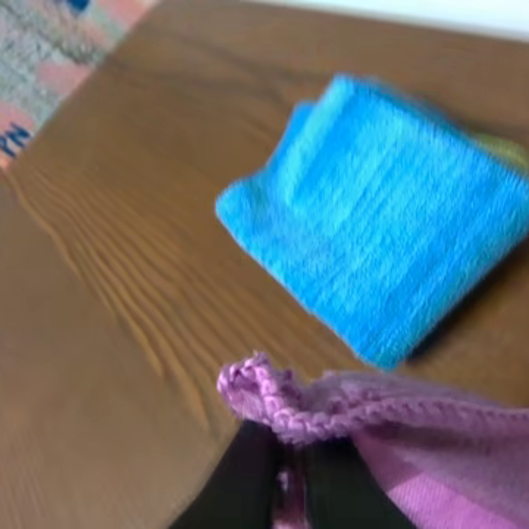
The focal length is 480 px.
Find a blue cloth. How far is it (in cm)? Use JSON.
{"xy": [382, 212], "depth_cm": 25.7}
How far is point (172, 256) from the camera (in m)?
0.398
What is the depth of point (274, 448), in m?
0.076
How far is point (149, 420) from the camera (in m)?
0.331
